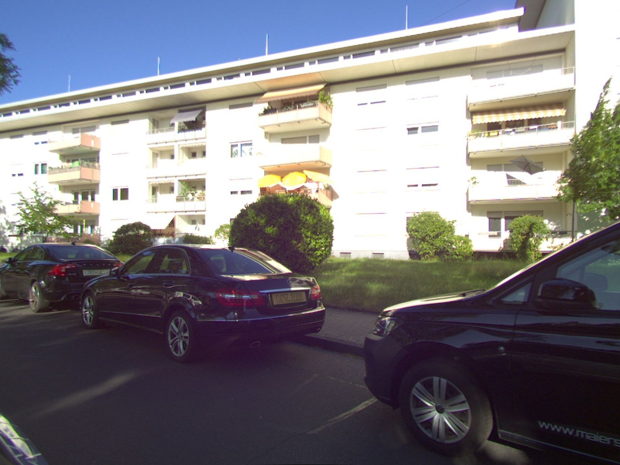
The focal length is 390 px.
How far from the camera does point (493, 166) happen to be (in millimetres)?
23219

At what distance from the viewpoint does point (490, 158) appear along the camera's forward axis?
23189 millimetres

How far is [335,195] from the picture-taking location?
26147 millimetres

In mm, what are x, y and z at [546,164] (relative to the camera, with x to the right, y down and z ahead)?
(13557, -3774, 22218)

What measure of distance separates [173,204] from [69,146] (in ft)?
36.6

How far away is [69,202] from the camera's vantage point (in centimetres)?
3533

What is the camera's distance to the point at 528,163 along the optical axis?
2101cm

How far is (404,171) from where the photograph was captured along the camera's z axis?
2461 centimetres

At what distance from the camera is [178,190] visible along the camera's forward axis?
31.0 metres

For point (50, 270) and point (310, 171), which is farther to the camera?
point (310, 171)

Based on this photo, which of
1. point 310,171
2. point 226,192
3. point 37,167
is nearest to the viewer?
point 310,171

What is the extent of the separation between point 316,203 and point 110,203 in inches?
1051

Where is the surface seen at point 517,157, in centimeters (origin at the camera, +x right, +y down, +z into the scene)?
(1216, -427, 2269)

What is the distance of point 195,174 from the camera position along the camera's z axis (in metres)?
30.0

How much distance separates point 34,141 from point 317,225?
1464 inches

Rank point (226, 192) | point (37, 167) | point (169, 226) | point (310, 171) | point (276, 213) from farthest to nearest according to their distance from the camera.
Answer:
point (37, 167) > point (169, 226) > point (226, 192) > point (310, 171) > point (276, 213)

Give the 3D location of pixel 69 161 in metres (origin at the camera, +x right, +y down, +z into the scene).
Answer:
(-22.16, -6.39, 35.53)

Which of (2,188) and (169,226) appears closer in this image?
(169,226)

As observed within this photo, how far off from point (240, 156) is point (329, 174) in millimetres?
7317

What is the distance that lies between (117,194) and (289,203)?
92.9ft

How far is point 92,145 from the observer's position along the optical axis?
1302 inches

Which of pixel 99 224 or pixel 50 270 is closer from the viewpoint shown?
pixel 50 270

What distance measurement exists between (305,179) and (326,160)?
193cm
